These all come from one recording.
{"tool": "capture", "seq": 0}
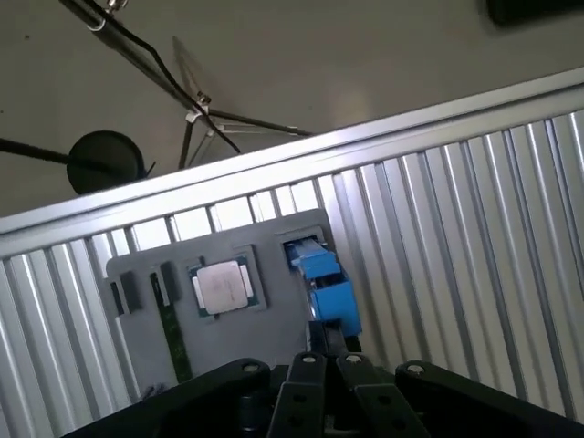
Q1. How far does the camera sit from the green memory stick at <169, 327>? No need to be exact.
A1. ~12in

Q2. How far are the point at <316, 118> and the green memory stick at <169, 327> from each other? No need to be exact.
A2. ~36in

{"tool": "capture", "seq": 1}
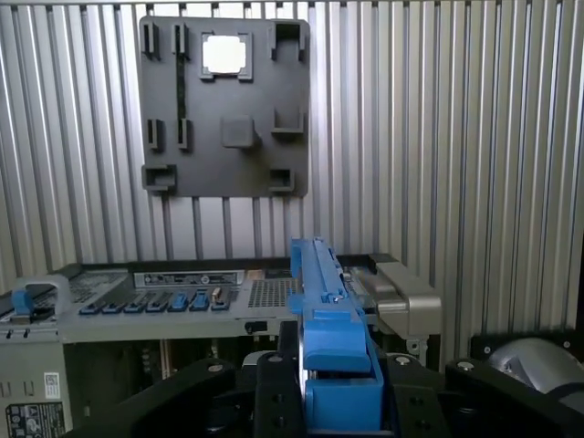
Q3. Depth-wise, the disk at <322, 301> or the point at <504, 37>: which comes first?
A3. the disk at <322, 301>

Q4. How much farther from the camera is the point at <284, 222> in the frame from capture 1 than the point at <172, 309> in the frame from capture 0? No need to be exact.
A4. 6in

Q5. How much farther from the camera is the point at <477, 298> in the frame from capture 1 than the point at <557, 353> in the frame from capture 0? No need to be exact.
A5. 7in

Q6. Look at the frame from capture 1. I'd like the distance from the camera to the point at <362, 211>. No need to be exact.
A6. ~19in

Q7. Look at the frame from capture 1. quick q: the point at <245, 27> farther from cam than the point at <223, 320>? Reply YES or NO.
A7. YES

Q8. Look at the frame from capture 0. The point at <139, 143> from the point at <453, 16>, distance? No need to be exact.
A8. ~41in

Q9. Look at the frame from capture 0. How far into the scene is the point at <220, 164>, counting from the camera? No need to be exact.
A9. ~13in

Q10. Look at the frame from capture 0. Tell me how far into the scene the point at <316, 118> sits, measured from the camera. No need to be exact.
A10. ~44in

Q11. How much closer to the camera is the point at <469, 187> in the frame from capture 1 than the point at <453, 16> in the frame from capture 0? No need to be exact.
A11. 25in

